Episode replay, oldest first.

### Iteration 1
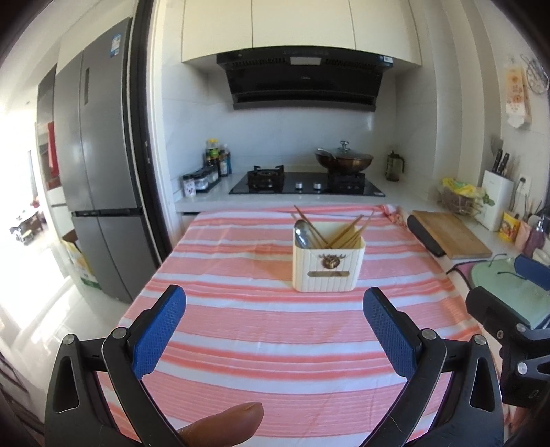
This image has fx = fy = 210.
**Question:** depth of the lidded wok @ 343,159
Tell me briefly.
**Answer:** The scene depth at the lidded wok @ 343,159 is 0.933m.

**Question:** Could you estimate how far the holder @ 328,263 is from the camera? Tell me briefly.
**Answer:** The distance between the lens and the holder @ 328,263 is 0.443m.

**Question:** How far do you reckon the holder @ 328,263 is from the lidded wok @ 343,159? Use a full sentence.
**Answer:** A straight line from the holder @ 328,263 to the lidded wok @ 343,159 would be 0.668m long.


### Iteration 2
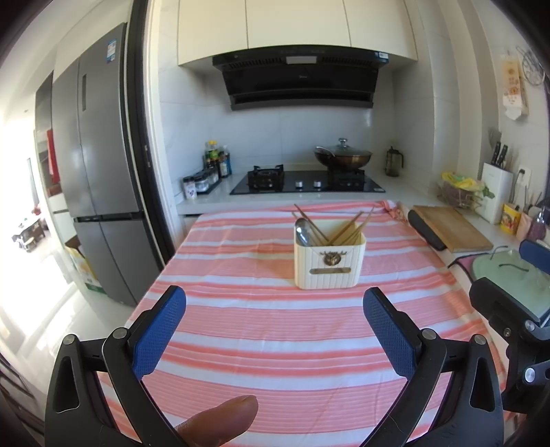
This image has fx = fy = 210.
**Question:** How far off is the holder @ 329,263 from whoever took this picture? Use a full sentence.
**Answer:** From where the picture was taken, the holder @ 329,263 is about 0.453m away.

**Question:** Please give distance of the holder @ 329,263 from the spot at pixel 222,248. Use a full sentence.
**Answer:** The direct distance between the holder @ 329,263 and the spot at pixel 222,248 works out to 0.374m.

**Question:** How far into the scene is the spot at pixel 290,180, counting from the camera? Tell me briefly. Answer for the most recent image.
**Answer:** The depth of the spot at pixel 290,180 is 1.160m.

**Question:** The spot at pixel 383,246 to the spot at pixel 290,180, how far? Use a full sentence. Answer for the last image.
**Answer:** Between the spot at pixel 383,246 and the spot at pixel 290,180, the distance is 0.681m.

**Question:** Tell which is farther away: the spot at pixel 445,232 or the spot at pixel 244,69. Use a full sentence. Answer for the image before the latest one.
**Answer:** Between the spot at pixel 445,232 and the spot at pixel 244,69, the more distant from the lens is the spot at pixel 244,69.

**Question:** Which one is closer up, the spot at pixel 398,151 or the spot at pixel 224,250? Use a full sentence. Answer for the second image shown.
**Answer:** Between the spot at pixel 398,151 and the spot at pixel 224,250, the lens is nearest to the spot at pixel 224,250.

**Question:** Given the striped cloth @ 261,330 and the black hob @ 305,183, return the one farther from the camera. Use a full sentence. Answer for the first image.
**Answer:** Measured from the camera, the farther of the striped cloth @ 261,330 and the black hob @ 305,183 is the black hob.

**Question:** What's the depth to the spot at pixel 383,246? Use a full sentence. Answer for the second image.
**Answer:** The spot at pixel 383,246 appears at a camera distance of 0.620m.

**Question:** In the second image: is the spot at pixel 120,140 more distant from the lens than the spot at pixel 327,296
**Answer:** Yes

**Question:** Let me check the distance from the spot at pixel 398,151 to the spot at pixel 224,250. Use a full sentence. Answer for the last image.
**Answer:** Measured point to point, the spot at pixel 398,151 and the spot at pixel 224,250 are 1.197m apart.

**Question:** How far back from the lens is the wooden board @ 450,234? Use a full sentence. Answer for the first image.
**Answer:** The range from the camera to the wooden board @ 450,234 is 0.535m.

